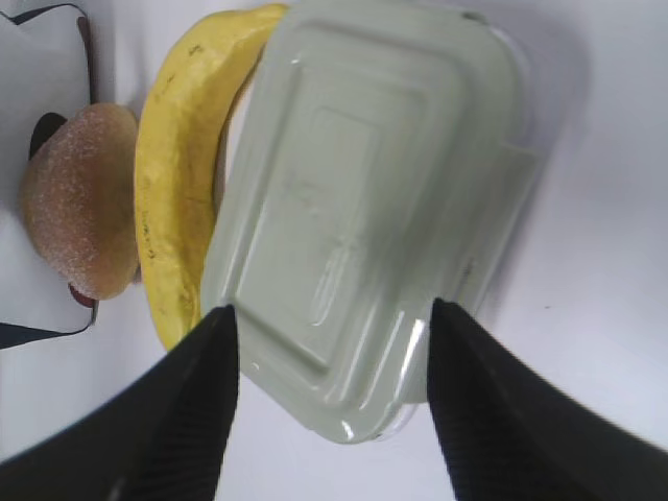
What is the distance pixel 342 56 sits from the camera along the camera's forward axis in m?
0.168

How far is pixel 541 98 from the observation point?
0.621 feet

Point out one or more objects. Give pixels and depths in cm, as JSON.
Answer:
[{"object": "bread", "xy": [78, 198], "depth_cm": 28.2}, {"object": "banana", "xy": [176, 188], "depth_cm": 26.9}, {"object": "box", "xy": [365, 209], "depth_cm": 16.4}]

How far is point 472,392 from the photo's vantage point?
0.292ft

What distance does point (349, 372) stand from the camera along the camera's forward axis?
0.553ft

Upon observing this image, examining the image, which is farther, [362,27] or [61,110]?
[61,110]

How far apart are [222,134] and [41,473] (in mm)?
246

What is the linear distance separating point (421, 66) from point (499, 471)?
11.3 centimetres

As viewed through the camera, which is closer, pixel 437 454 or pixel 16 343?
pixel 437 454

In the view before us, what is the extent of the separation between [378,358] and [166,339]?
154 millimetres

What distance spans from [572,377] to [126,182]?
0.823ft

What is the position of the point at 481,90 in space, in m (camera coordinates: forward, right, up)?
(0.143, 0.040, 0.039)

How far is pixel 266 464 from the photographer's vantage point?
27.9 centimetres

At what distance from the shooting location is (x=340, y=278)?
17.0 cm

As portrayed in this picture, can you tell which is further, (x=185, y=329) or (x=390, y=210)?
(x=185, y=329)

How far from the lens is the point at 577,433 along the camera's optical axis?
0.229 feet

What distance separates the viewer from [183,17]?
30.9 cm

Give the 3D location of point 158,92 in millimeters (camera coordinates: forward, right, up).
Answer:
(263, -91, 71)
